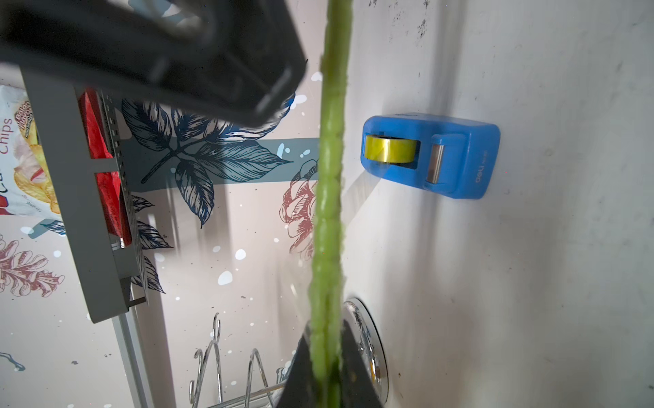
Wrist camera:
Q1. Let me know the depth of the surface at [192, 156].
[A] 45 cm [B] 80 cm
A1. [A] 45 cm

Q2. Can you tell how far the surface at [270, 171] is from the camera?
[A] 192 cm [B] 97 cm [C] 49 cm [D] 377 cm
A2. [C] 49 cm

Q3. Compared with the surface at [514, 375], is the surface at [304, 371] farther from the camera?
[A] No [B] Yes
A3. [A] No

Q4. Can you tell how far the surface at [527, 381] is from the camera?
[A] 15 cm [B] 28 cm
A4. [A] 15 cm

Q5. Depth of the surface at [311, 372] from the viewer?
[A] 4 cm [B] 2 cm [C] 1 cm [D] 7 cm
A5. [D] 7 cm

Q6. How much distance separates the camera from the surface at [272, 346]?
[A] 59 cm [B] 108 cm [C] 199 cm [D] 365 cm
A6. [A] 59 cm

